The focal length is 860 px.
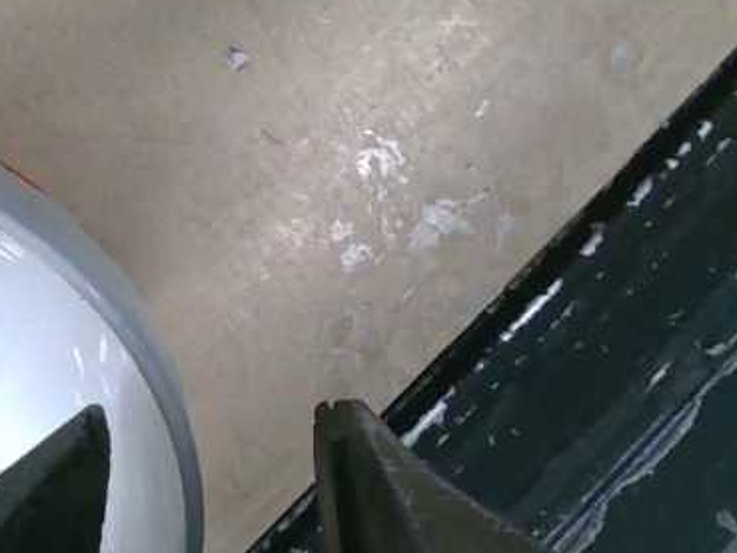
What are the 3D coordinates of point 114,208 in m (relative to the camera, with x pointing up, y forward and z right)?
(0.016, 0.202, -0.062)

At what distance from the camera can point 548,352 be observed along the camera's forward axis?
25.2 cm

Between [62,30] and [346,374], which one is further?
[346,374]

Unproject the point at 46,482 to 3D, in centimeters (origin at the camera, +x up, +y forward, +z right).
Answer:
(-2.6, 10.4, -4.0)

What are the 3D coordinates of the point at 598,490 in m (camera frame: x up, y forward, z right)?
(-0.064, 0.266, 0.068)

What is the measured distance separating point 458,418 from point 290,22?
0.117m

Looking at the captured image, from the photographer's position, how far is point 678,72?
9.90 inches

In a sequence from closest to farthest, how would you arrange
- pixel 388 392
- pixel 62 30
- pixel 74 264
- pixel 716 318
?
pixel 74 264 → pixel 62 30 → pixel 388 392 → pixel 716 318

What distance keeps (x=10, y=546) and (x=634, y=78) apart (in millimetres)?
211

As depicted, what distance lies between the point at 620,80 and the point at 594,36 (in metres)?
0.015

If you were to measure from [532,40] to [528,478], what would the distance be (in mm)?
124

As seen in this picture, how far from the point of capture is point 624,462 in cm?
26.7

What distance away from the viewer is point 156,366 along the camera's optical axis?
0.373 ft

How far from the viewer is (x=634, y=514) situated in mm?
271

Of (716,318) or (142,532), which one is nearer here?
(142,532)

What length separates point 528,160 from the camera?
240 mm

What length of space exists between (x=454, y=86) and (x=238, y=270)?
0.074m

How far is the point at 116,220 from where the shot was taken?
0.202 metres

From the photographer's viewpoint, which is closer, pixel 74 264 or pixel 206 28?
pixel 74 264

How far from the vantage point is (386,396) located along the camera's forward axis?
0.788 feet

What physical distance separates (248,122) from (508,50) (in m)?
0.073

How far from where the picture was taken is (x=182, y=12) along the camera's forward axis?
0.648 feet

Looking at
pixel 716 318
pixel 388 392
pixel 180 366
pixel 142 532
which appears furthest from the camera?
pixel 716 318
